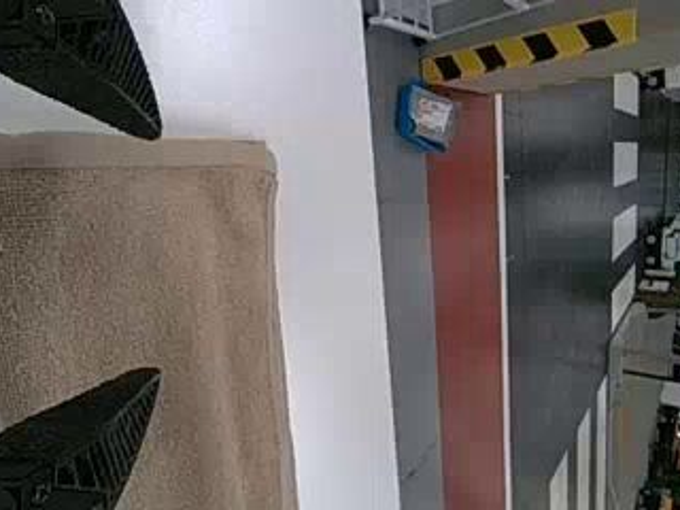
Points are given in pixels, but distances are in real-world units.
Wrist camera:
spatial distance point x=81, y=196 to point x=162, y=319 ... 78 mm
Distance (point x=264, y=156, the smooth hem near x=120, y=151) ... 93 mm
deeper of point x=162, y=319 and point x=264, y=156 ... point x=264, y=156
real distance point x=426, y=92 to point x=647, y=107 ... 7599 mm
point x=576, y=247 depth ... 4330 mm
